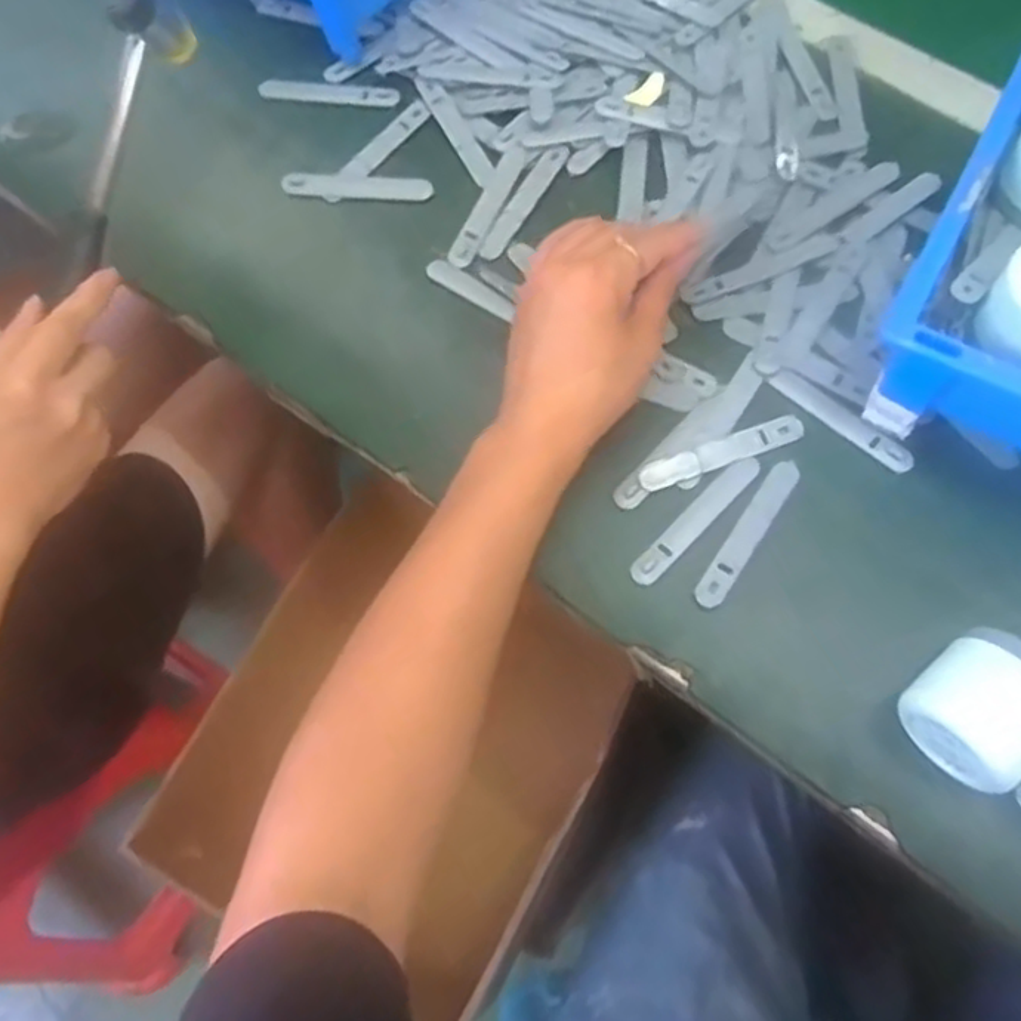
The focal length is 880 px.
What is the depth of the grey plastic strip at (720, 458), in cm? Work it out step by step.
Edge pixels: (638, 483), (803, 424)
Real size ~ 9.5 cm
Size in pixels = sqrt((803 - 638)**2 + (483 - 424)**2) = 175 px
Depth = focal length * real size / size in pixels = 880 * 9.5 / 175 = 47.8 cm
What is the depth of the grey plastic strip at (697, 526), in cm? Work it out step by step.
Edge pixels: (754, 458), (635, 581)
Real size ~ 9.1 cm
Size in pixels = sqrt((754 - 635)**2 + (581 - 458)**2) = 171 px
Depth = focal length * real size / size in pixels = 880 * 9.1 / 171 = 46.8 cm
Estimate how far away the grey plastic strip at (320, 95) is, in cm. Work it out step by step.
Edge pixels: (257, 89), (400, 99)
Real size ~ 9.5 cm
Size in pixels = sqrt((400 - 257)**2 + (99 - 89)**2) = 143 px
Depth = focal length * real size / size in pixels = 880 * 9.5 / 143 = 58.5 cm
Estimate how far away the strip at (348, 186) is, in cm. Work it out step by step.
Edge pixels: (280, 186), (434, 192)
Real size ~ 9.7 cm
Size in pixels = sqrt((434 - 280)**2 + (192 - 186)**2) = 154 px
Depth = focal length * real size / size in pixels = 880 * 9.7 / 154 = 55.4 cm
